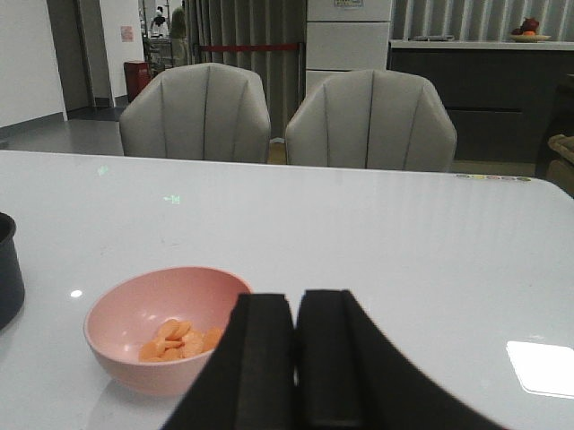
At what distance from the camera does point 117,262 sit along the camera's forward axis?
54.9 cm

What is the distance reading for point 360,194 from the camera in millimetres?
773

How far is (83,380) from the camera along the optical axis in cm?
36.4

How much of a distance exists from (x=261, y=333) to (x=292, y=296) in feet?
1.284

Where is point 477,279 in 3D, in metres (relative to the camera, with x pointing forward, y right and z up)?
(0.516, 0.224, -0.087)

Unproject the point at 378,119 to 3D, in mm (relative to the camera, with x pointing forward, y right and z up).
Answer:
(1311, 279, 252)

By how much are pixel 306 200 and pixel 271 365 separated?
26.21 inches

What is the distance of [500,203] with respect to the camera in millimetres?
732

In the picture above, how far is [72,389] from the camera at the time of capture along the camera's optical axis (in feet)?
1.166

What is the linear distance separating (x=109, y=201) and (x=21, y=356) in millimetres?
382

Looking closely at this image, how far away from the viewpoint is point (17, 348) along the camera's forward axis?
401 mm

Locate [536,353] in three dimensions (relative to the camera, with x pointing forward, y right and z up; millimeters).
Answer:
(398, 225, -133)

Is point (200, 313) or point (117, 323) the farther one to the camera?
point (200, 313)

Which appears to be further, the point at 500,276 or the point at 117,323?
the point at 500,276

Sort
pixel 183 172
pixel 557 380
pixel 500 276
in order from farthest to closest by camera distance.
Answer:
pixel 183 172 → pixel 500 276 → pixel 557 380

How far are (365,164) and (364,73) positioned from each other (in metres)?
0.272

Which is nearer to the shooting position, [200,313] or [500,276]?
[200,313]

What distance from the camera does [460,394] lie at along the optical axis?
35.3cm

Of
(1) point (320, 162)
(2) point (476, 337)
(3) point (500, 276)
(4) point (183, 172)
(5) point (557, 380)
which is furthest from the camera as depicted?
(1) point (320, 162)

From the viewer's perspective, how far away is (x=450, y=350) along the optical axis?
402 millimetres

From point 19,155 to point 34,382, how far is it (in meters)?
0.788

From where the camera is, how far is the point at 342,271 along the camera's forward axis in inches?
20.87

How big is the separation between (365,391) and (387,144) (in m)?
1.276
